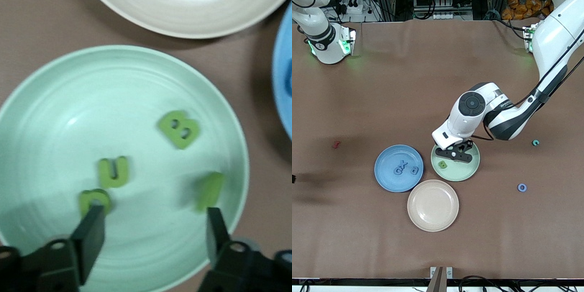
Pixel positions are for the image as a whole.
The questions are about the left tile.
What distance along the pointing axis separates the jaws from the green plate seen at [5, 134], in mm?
Approximately 43 millimeters

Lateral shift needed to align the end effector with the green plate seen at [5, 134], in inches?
4.4 inches to the left

